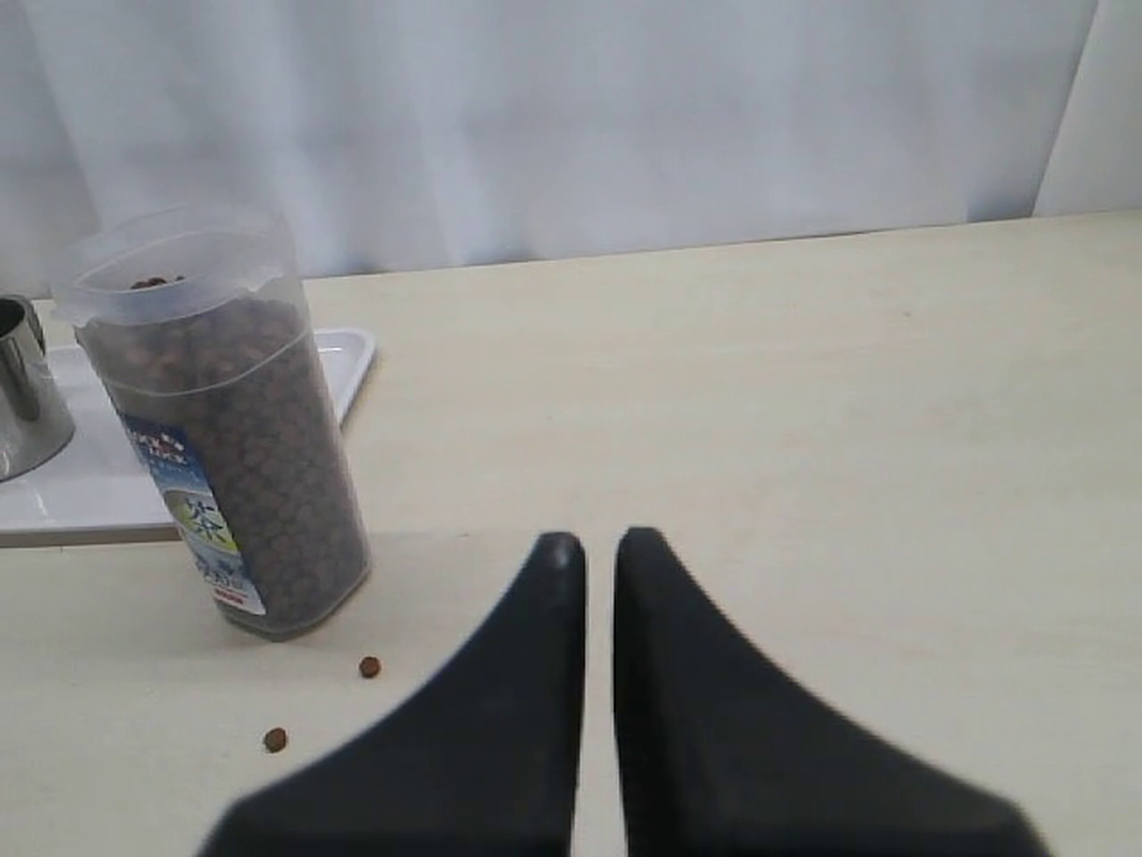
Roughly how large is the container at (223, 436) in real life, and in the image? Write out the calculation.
Real size ≈ 18.0 cm
Edges: (144, 217), (347, 597)
Size in pixels = sqrt((347 - 144)^2 + (597 - 217)^2) = 431 px
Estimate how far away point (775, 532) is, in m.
0.410
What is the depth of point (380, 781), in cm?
6.0
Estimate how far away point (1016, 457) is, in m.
0.442
